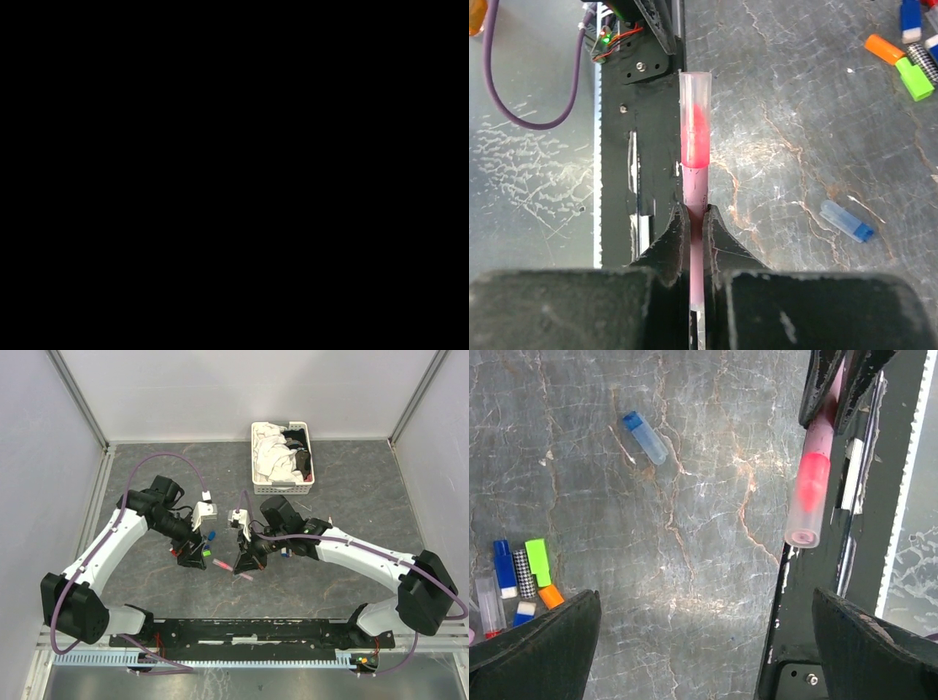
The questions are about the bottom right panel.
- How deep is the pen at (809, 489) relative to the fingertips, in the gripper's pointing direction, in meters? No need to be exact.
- 0.03 m.
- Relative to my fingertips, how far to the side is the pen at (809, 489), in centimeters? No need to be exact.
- It comes to 4 cm to the right.
